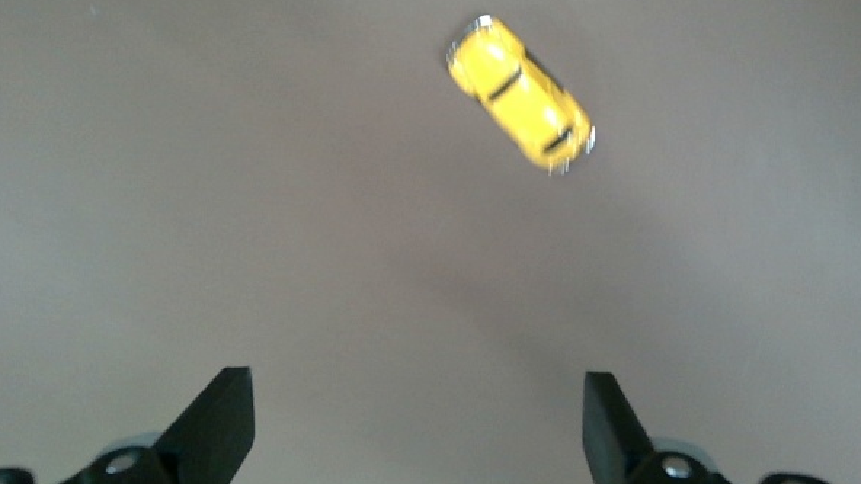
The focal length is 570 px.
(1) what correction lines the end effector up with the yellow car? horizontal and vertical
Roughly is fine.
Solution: right by 0.03 meters and up by 0.11 meters
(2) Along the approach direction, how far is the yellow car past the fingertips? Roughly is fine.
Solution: 0.20 meters
